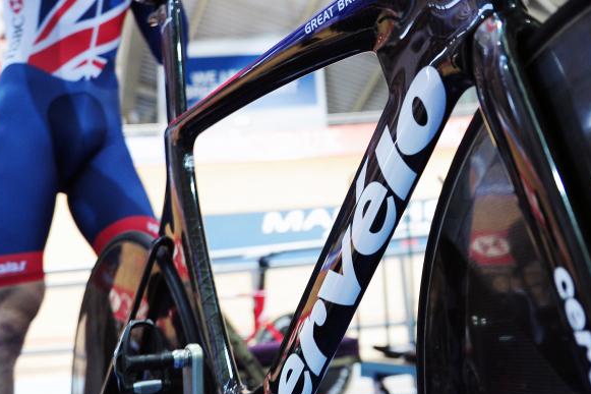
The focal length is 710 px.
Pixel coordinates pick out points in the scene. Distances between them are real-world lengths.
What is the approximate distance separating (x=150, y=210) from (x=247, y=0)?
11455mm

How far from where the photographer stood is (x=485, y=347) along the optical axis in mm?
799

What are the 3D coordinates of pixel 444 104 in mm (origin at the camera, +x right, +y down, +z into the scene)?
(160, -100, 758)

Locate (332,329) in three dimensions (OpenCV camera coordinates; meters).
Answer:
(0.05, 0.16, 0.89)

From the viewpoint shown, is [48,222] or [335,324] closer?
[335,324]

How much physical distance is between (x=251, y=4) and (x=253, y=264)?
30.3 ft

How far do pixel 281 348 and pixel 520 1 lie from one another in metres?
0.55

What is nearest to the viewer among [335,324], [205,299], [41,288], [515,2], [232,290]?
[515,2]

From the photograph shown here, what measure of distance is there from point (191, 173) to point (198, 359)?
386 mm

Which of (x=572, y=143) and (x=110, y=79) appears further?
(x=110, y=79)

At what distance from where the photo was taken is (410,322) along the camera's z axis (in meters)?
4.01

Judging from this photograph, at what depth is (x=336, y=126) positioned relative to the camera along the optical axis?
9982 mm

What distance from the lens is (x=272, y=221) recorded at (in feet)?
27.0

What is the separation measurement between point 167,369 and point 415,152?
69 cm

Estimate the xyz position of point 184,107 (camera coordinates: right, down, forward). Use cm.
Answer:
(-21, -17, 141)

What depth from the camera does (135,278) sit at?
1.50m

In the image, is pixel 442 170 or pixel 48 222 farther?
pixel 442 170

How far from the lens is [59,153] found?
180cm

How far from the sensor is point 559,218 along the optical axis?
0.56 meters

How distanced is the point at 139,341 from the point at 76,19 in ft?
3.00

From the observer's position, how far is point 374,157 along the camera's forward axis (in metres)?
0.84

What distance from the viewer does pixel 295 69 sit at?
1.06 metres

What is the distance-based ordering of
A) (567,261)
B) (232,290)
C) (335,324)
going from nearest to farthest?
1. (567,261)
2. (335,324)
3. (232,290)
